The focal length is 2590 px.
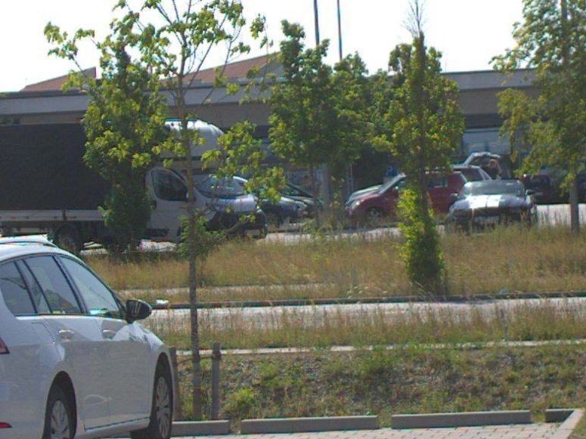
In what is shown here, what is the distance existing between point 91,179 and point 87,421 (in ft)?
159

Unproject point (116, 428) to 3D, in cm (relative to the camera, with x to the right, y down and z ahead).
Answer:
(-109, 128, 1594)

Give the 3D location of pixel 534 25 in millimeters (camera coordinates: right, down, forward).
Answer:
(4818, -3861, 52147)

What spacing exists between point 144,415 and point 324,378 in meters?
10.1

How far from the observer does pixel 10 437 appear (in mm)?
14297

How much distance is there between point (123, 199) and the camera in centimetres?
5985

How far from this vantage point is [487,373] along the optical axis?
2634 centimetres

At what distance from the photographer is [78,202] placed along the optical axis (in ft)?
209

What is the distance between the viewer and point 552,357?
87.2 feet

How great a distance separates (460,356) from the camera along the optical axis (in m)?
26.9

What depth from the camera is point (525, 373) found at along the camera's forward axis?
26321 millimetres

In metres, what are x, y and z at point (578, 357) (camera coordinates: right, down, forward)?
(2.90, 1.40, 26.50)

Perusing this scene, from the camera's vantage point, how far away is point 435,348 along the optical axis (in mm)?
27004

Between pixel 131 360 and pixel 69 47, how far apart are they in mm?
7298

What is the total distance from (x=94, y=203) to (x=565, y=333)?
3407 centimetres

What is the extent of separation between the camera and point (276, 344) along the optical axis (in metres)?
27.8
